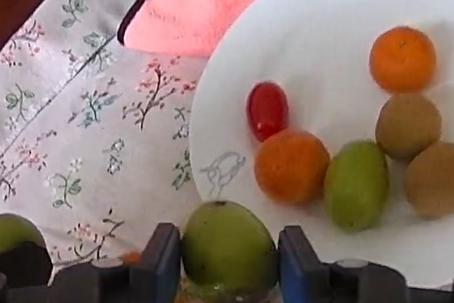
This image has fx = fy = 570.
Suppose the fingers open to 60mm. Is the green fruit @ [358, 182] narrow enough to slip between them?
Answer: Yep.
To place the green fruit @ [358, 182] at the horizontal centre of the image, should we move it left or right?
Answer: Left.
If the red tomato @ [264, 105] were picked up and set down at the green fruit @ [358, 182], which way would it have moved across the image: left or right?
Answer: Right.
Determine whether the red tomato @ [264, 105] is down or up from the green fruit @ [358, 182] in the image.
Answer: Up.
